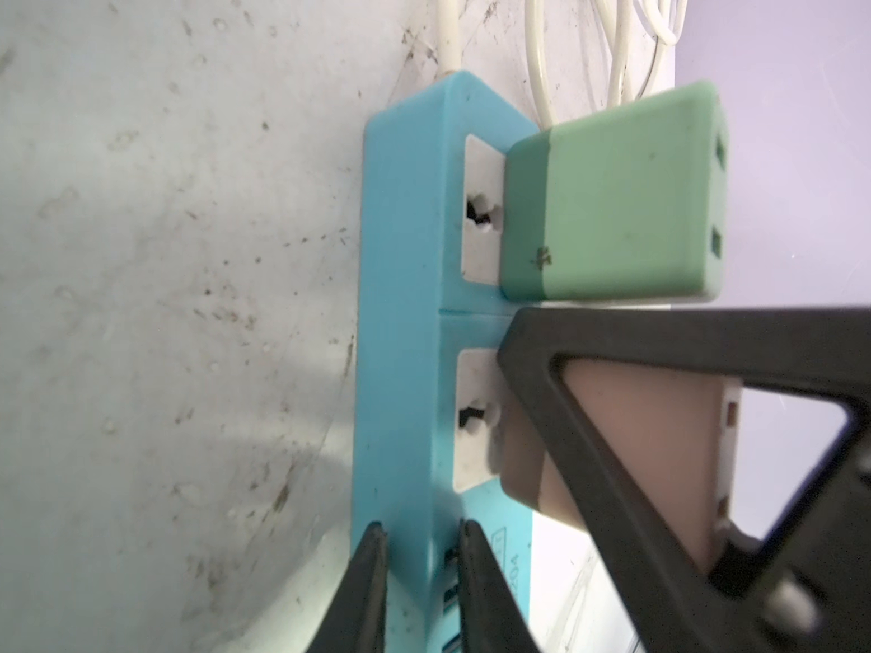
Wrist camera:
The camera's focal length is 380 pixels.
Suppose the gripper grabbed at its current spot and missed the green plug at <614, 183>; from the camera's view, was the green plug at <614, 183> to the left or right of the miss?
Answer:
right
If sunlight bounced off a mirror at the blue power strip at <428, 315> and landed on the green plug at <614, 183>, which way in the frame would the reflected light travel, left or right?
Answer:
right
